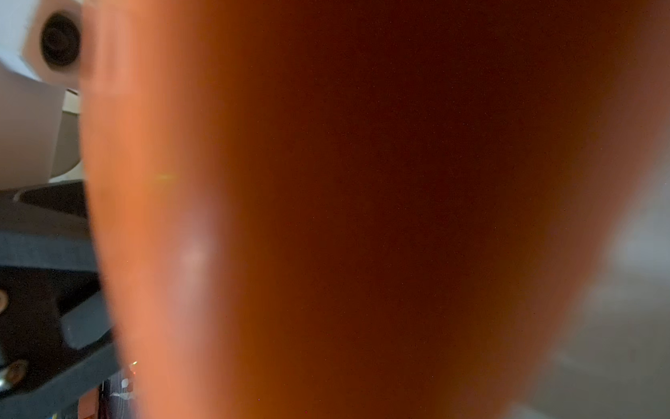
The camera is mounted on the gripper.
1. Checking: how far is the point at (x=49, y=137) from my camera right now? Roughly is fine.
About 12 cm from the camera.
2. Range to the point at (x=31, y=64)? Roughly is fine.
It's 9 cm away.
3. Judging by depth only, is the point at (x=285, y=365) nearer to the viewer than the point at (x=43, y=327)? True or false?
true
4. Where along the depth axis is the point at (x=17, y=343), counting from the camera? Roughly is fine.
The depth is 9 cm.
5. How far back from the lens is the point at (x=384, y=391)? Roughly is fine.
Depth: 8 cm.
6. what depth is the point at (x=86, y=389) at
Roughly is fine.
Maybe 10 cm.
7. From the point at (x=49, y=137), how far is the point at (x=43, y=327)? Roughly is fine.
Around 8 cm.
